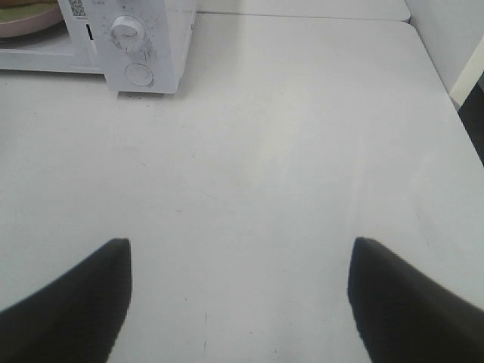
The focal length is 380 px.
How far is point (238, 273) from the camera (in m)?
0.370
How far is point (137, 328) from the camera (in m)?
0.336
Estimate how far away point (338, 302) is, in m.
0.354
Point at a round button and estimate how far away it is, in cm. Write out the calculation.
Location: (138, 73)
Opposite edges: (125, 74), (152, 74)
Span in the image = 152 - 125 = 27 px
Physical span: about 3.5 cm
Distance = focal length * physical span / span in the image = 380 * 3.5 / 27 = 49.3 cm
